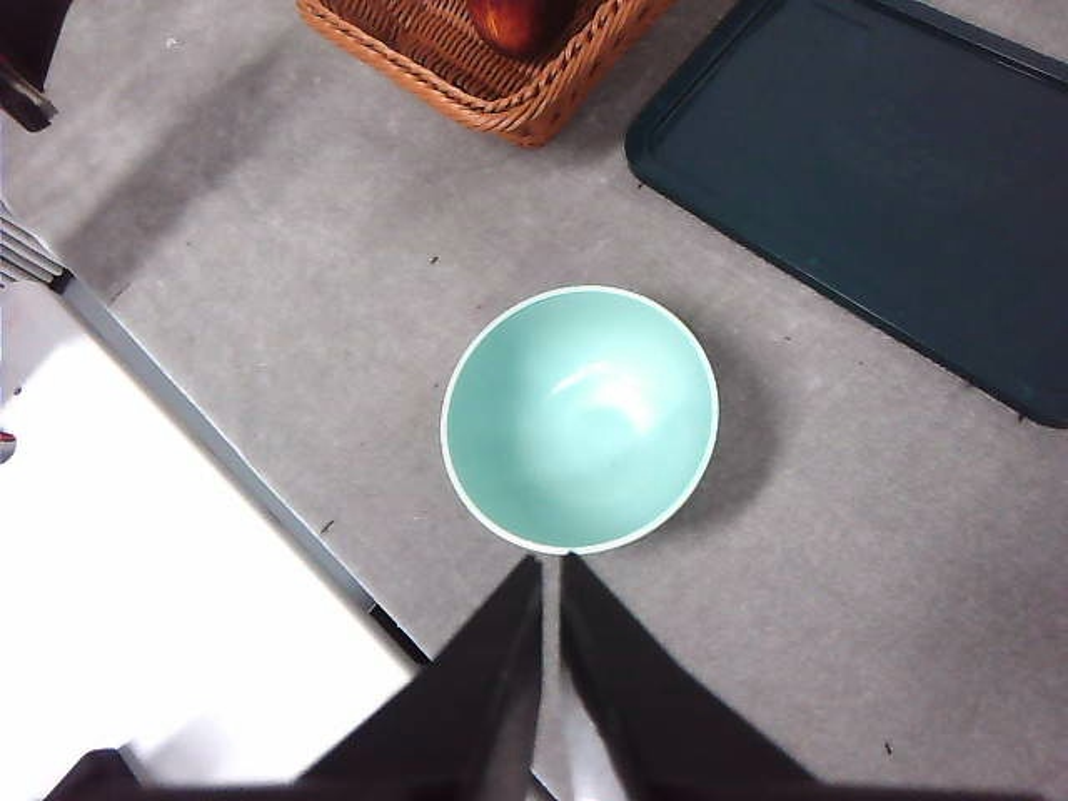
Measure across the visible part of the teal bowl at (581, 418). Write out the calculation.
Physical size ≈ 12.2 cm
Opposite edges: (441, 419), (716, 419)
Apparent size = 716 - 441 = 275 px
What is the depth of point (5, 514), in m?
0.44
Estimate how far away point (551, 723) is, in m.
0.33
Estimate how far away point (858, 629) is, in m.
0.32
